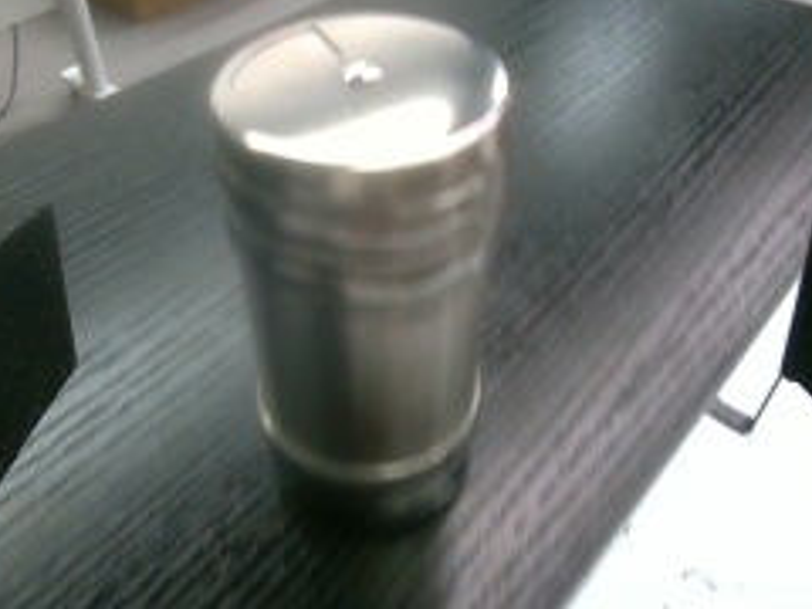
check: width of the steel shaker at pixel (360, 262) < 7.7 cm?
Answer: Yes
